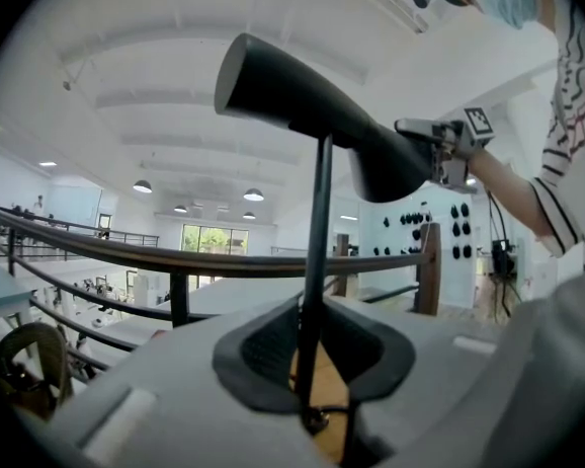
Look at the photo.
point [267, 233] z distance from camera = 22 ft
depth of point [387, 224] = 13 ft
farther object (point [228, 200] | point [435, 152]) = point [228, 200]
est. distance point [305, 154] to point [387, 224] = 10 ft
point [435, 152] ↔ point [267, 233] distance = 22 ft
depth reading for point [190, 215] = 19 ft
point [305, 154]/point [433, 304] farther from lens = point [305, 154]
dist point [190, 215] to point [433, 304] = 25 ft
